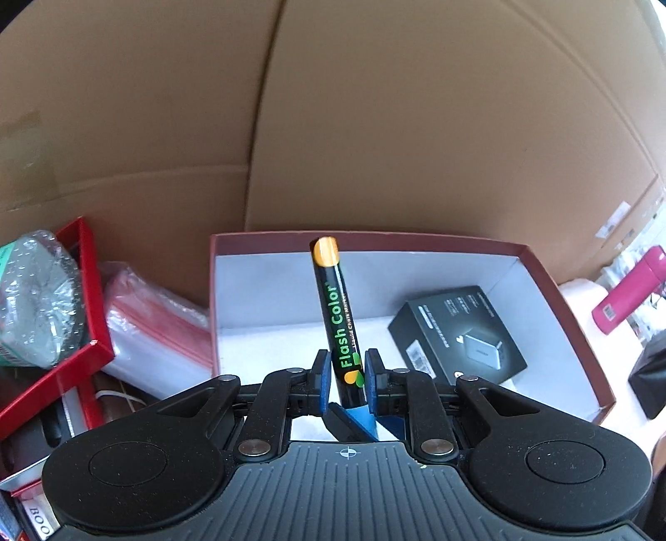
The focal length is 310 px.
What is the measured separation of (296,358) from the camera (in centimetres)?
24.6

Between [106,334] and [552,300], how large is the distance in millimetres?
331

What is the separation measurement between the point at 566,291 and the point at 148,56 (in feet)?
2.178

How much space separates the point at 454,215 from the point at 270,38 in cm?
20.5

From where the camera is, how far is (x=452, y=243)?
0.769 ft

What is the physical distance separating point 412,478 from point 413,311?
20.6 centimetres

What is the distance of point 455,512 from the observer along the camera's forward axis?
0.042 m

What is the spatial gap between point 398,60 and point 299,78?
2.18 inches

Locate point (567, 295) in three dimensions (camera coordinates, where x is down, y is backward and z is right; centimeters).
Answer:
(2.2, -46.8, 40.9)

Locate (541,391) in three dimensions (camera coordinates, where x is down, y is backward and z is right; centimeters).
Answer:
(10.5, -24.4, 18.8)

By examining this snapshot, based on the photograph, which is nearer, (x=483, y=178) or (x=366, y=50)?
(x=366, y=50)

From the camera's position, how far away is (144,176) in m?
0.143

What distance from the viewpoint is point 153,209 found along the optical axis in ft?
0.529

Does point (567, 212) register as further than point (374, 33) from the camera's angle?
Yes

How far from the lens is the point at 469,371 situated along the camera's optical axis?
0.229m

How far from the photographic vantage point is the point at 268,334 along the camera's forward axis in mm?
251

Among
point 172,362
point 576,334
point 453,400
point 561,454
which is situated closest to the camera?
point 561,454

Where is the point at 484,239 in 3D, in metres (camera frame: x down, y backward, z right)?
(-0.037, -0.243, 0.117)

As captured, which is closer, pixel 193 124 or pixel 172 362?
pixel 193 124

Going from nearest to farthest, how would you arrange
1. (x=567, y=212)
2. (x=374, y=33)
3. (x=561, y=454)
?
1. (x=561, y=454)
2. (x=374, y=33)
3. (x=567, y=212)

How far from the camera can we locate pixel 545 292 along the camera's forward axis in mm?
249

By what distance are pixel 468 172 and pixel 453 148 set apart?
3.0cm

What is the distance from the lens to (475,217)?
268mm
